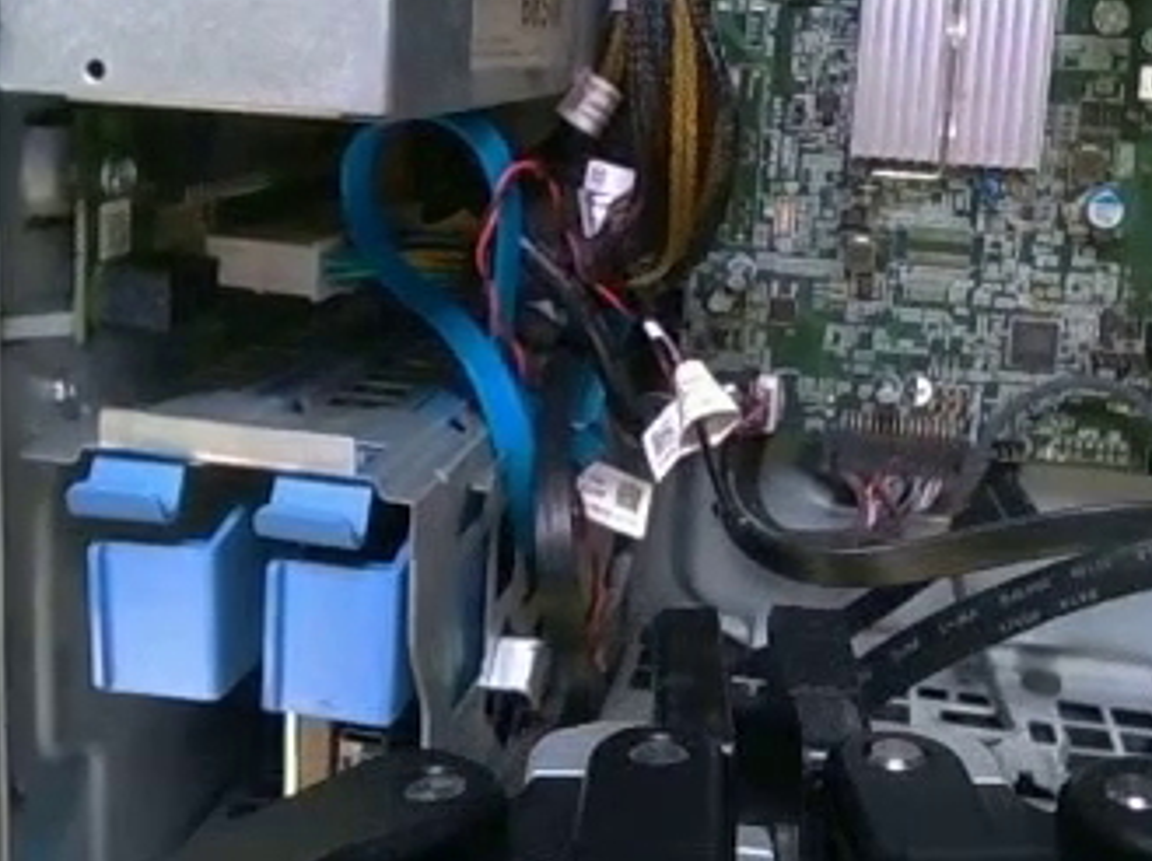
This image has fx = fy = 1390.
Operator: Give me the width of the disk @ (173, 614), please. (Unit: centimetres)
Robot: I'd estimate 3cm.
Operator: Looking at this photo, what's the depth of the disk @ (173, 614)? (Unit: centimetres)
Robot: I'd say 22cm.
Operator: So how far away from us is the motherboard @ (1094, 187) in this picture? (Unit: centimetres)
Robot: 32cm or so.
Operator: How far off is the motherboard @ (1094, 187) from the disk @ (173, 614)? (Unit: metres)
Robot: About 0.22m apart.
